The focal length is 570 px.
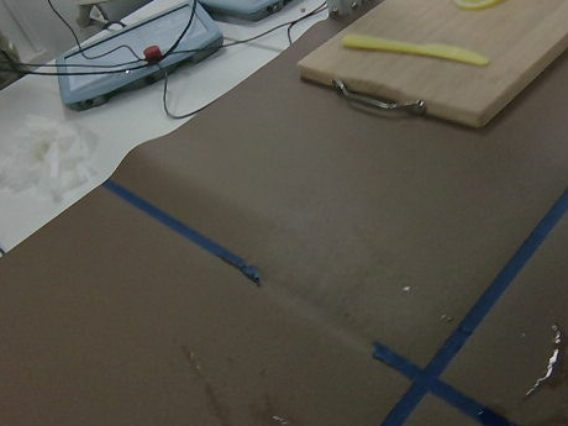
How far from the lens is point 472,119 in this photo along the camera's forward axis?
0.546m

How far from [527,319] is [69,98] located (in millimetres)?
926

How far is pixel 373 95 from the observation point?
0.627 meters

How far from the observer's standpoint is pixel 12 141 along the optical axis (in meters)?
1.042

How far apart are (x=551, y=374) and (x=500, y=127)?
0.889 feet

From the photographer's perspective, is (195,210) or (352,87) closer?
(195,210)

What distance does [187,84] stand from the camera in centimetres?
100.2

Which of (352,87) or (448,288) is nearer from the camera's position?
(448,288)

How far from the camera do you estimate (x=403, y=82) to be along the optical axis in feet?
2.026

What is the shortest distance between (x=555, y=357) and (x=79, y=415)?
32.2 cm

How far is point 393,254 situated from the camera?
455 mm

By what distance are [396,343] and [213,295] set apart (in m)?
0.158

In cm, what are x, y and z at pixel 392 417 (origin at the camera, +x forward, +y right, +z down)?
(34.9, 6.6, 12.5)

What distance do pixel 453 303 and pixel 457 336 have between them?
2.9 centimetres

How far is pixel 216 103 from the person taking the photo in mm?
731

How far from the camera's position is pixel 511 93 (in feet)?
1.836

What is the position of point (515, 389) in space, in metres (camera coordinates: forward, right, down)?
(0.343, 0.140, 0.107)

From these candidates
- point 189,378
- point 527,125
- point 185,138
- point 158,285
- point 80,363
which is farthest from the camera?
point 185,138

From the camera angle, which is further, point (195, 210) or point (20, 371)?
point (195, 210)

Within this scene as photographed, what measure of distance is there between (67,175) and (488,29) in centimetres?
62.7

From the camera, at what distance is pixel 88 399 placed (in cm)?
41.8

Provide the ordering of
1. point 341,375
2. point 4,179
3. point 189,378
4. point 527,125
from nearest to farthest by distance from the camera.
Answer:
point 341,375 < point 189,378 < point 527,125 < point 4,179

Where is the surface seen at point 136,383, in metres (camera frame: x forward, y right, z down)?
(0.420, -0.106, 0.123)
